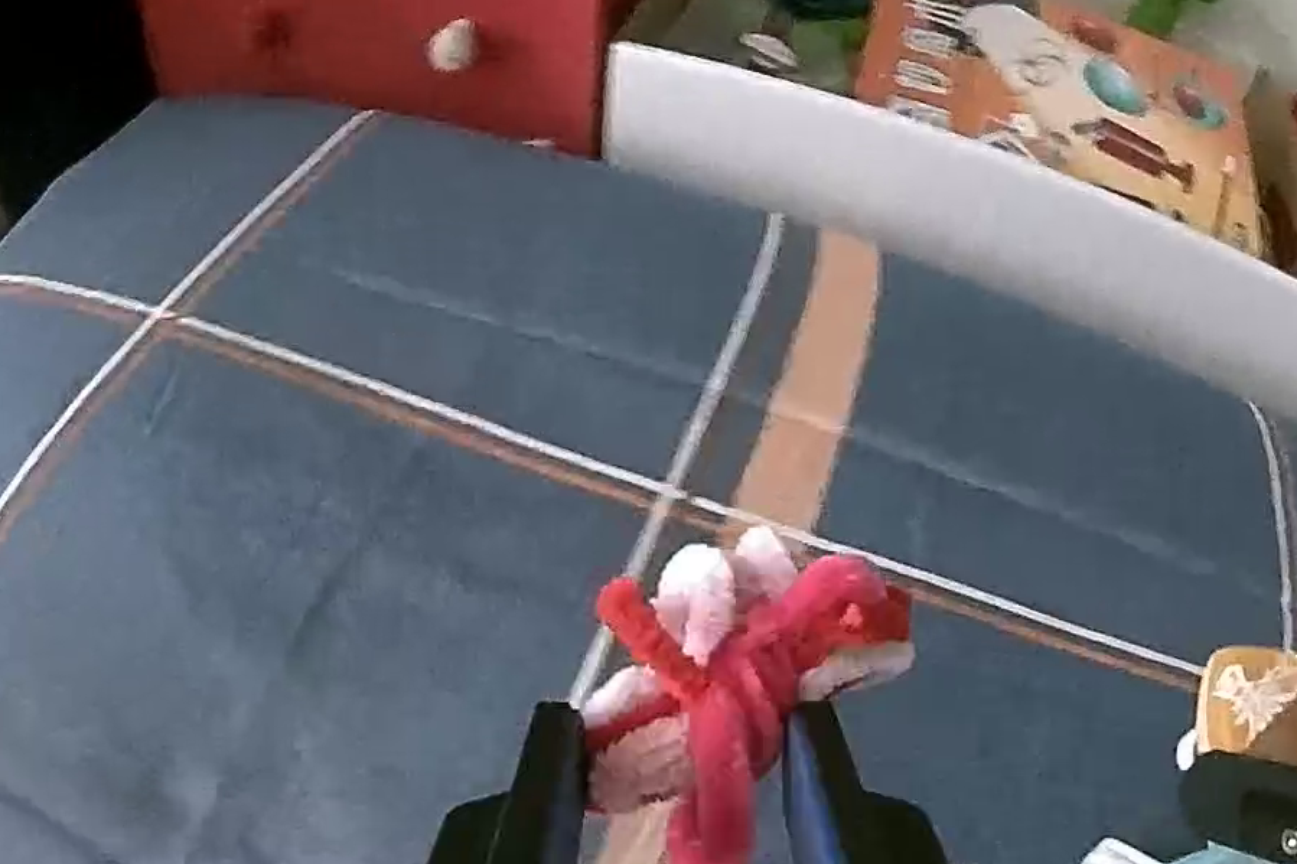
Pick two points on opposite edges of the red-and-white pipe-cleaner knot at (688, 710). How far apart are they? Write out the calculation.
Actual size ~ 4.5 cm
Endpoints: (608, 811), (800, 570)
Size in the image = sqrt((800 - 608)**2 + (811 - 570)**2) = 308 px
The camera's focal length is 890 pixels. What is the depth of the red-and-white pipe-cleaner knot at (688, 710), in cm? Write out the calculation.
Distance = focal length * actual size / size in the image = 890 * 4.5 / 308 = 13.0 cm
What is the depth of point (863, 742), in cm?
24.5
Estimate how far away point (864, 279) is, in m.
0.35
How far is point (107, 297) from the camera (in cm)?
29.4
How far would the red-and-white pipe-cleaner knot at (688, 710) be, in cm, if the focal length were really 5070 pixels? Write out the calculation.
Distance = focal length * actual size / size in the image = 5070 * 4.5 / 308 = 74.1 cm
